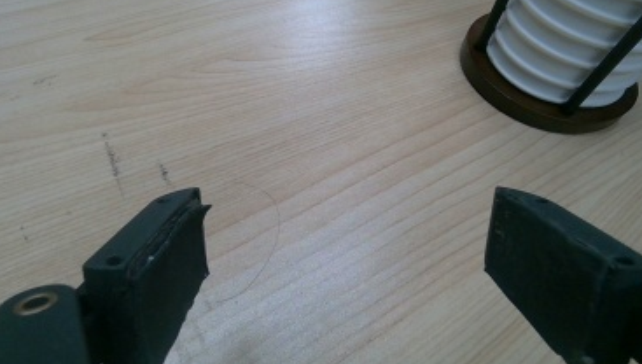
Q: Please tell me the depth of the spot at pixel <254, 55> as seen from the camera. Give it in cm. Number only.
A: 23.8
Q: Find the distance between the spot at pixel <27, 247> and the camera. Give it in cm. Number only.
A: 15.7
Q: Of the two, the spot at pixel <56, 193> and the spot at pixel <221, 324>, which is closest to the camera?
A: spot at pixel <221, 324>
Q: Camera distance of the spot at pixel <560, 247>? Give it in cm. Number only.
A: 7.2
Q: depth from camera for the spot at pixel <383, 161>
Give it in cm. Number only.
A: 20.2
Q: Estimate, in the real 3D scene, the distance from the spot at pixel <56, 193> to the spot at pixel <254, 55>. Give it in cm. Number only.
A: 13.5
